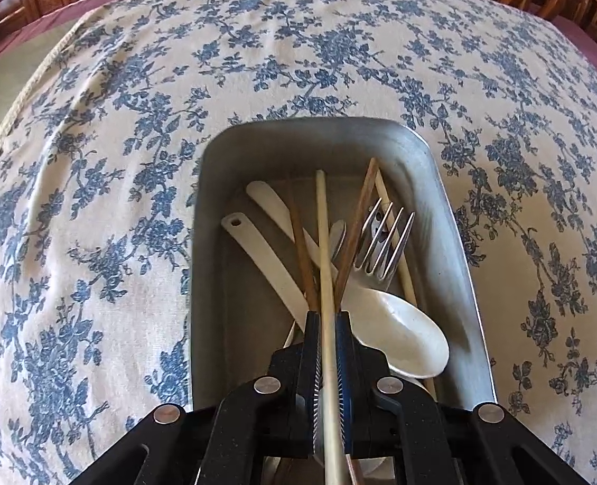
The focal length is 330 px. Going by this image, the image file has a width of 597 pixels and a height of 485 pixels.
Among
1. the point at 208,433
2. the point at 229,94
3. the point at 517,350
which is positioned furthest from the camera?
the point at 229,94

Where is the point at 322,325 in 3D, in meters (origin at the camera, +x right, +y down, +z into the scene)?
(0.009, 0.031, 0.120)

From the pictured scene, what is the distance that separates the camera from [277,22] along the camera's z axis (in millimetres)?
322

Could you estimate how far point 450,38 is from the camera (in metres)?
0.327

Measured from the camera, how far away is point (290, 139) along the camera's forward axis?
18.2cm

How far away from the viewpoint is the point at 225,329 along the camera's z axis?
17.1 centimetres

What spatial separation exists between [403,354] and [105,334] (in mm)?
171

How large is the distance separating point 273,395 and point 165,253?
0.475ft

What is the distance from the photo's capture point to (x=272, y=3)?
35.3 cm

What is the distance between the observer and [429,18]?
1.153ft

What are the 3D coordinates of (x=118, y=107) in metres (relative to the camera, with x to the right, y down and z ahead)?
(-0.175, -0.127, 0.258)

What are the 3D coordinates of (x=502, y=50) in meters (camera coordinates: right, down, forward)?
(0.278, -0.272, 0.329)

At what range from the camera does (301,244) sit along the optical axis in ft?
0.573

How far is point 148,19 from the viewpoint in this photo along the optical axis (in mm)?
348

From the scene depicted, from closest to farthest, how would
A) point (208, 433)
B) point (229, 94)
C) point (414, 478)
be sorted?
1. point (414, 478)
2. point (208, 433)
3. point (229, 94)

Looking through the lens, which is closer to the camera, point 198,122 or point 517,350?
point 517,350

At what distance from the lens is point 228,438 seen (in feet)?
0.204

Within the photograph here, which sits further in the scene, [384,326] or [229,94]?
[229,94]

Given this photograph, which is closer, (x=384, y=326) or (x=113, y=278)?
(x=384, y=326)

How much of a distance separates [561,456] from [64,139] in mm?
480

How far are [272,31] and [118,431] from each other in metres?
0.391

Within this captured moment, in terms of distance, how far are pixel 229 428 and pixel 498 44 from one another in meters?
0.520

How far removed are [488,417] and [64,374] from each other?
8.83 inches
